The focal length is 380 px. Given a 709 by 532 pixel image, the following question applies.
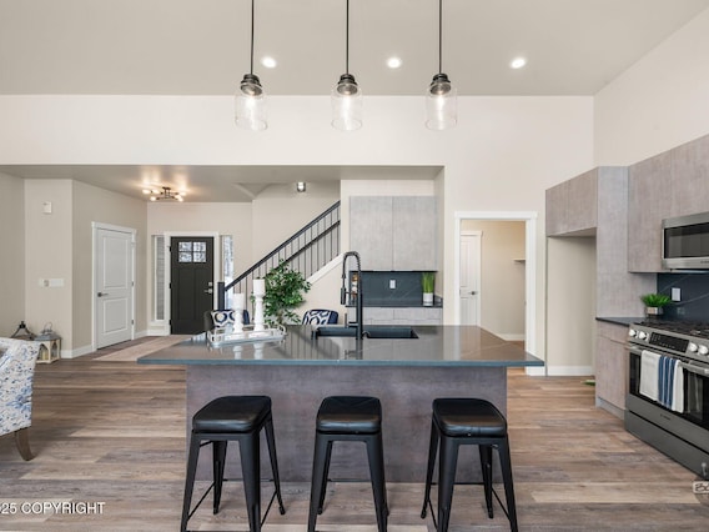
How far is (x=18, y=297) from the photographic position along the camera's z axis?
5643 millimetres

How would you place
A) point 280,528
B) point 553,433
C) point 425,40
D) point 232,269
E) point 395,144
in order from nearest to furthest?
point 280,528 → point 553,433 → point 425,40 → point 395,144 → point 232,269

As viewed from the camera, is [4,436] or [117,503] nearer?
[117,503]

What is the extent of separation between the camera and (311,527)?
1793 mm

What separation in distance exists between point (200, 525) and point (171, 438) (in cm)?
121

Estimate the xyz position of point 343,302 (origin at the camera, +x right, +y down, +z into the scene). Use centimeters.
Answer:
(-5, 20, 208)

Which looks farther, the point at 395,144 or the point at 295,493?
the point at 395,144

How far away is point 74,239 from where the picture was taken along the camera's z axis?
5.79 m

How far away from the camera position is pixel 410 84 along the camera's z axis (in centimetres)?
440

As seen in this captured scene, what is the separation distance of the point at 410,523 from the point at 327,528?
17.4 inches

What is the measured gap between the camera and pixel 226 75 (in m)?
4.32

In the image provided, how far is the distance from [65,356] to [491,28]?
6914 mm

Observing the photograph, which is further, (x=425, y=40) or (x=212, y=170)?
(x=212, y=170)

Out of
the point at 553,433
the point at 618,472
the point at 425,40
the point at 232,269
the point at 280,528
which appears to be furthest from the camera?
the point at 232,269

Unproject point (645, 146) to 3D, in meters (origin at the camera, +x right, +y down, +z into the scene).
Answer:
(3.03, -1.24, 3.78)

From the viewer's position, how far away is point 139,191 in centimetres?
659

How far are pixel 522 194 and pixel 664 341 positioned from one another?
100 inches

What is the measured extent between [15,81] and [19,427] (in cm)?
407

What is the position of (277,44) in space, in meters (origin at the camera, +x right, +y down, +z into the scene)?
(-0.75, -2.17, 3.74)

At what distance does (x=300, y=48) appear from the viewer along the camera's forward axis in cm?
378

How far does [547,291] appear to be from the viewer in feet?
15.2

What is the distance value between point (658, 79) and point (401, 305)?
149 inches

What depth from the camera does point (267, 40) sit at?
3.69 metres
